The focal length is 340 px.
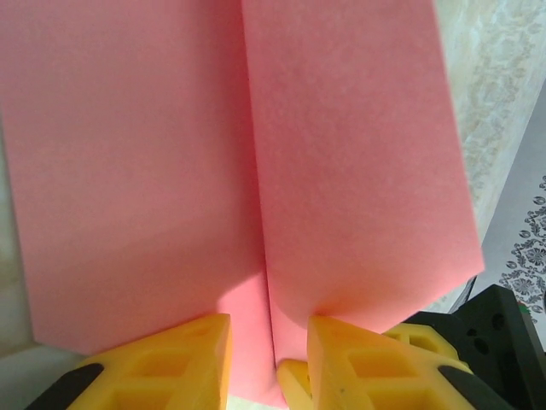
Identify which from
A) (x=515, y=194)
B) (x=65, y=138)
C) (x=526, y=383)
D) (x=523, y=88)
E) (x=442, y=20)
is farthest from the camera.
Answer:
(x=515, y=194)

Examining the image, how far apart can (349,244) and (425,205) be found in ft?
0.065

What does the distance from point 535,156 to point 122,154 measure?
621 millimetres

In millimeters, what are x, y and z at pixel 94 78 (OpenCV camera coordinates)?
(-26, -19, 50)

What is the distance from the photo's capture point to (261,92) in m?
0.071

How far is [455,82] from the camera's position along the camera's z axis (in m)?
0.179

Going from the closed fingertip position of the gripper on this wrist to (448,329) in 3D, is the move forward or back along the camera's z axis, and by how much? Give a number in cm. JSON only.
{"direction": "forward", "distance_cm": 2.4}

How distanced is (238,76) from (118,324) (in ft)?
0.182

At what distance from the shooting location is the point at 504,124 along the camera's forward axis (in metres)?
0.324

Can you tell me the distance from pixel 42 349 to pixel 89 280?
1.5 centimetres

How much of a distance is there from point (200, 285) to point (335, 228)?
35mm

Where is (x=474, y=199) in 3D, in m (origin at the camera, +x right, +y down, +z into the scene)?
(0.211, -0.009, 0.339)

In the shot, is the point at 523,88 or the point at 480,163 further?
the point at 523,88

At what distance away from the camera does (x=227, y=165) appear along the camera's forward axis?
0.238 feet

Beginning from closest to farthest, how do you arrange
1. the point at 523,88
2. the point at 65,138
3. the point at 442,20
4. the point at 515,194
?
1. the point at 65,138
2. the point at 442,20
3. the point at 523,88
4. the point at 515,194

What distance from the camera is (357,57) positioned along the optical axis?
0.220 feet

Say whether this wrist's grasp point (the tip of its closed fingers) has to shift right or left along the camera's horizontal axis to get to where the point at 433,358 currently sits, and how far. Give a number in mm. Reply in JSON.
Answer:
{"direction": "right", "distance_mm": 32}

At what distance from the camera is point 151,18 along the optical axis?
0.053 meters

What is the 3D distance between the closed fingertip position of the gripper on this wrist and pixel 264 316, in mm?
9

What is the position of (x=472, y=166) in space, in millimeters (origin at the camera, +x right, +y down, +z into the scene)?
(172, -34, 280)

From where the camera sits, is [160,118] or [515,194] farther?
[515,194]

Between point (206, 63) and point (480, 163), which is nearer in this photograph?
point (206, 63)

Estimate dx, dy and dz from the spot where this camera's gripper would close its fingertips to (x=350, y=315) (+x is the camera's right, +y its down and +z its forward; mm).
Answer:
(22, -4, 0)

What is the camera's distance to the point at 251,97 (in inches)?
2.83

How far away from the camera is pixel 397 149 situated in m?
0.074

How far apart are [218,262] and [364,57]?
0.055 meters

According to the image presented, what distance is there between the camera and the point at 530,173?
508 millimetres
